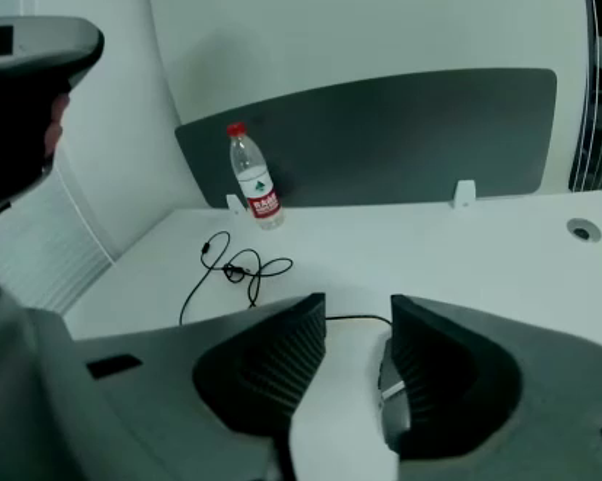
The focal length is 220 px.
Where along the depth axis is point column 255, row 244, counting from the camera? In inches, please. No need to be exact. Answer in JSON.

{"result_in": 18}

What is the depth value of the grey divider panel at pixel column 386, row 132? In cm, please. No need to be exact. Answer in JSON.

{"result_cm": 31}

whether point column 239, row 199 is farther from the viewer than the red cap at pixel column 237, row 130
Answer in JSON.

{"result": true}

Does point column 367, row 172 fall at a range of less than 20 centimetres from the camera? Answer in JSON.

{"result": false}

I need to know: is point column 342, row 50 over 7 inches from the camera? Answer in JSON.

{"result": true}

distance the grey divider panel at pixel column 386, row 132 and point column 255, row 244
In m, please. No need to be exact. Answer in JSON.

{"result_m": 0.33}

